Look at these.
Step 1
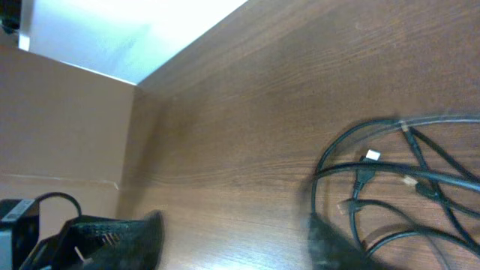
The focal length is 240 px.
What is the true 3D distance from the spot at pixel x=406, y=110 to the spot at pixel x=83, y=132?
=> A straight line from the spot at pixel x=406, y=110 to the spot at pixel x=83, y=132 would be 95.4 centimetres long.
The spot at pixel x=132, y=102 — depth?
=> The camera's distance to the spot at pixel x=132, y=102 comes out to 100.7 centimetres.
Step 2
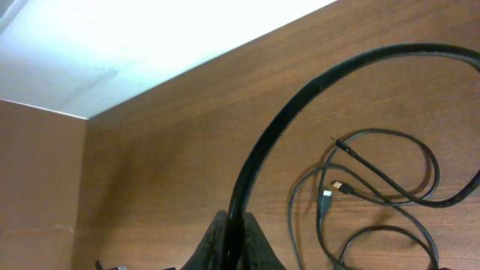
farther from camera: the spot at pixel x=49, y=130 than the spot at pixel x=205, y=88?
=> Yes
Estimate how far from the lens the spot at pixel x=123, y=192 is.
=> The spot at pixel x=123, y=192 is at a depth of 76.4 centimetres.
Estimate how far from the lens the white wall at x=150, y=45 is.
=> The white wall at x=150, y=45 is at a depth of 60.2 centimetres.
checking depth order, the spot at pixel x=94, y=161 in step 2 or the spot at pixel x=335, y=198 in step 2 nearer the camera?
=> Looking at the spot at pixel x=94, y=161 in step 2 and the spot at pixel x=335, y=198 in step 2, the camera sits closer to the spot at pixel x=335, y=198 in step 2.
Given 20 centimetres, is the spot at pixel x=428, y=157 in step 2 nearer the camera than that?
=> No
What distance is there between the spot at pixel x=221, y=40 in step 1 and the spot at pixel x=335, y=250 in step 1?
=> From the spot at pixel x=221, y=40 in step 1 to the spot at pixel x=335, y=250 in step 1 it is 60.4 centimetres.
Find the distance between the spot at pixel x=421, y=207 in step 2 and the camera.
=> Relative to the camera, the spot at pixel x=421, y=207 in step 2 sits at a depth of 36.5 centimetres.
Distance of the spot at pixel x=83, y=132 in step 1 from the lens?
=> The distance from the camera to the spot at pixel x=83, y=132 in step 1 is 86.7 centimetres.
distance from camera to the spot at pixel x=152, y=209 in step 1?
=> The spot at pixel x=152, y=209 in step 1 sits 70.4 centimetres from the camera.
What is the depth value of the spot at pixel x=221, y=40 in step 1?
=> The depth of the spot at pixel x=221, y=40 in step 1 is 60.7 centimetres.
